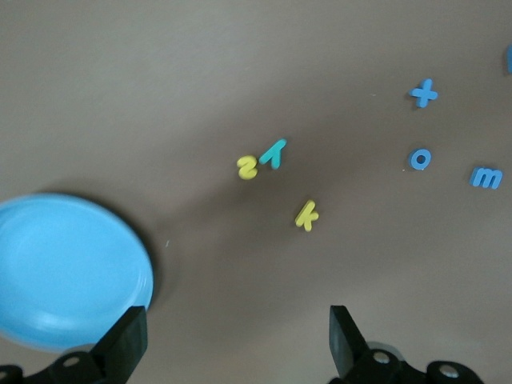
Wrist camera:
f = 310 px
### my fingertips and the blue plate at (65, 272): how far apart?
Approximately 290 mm.

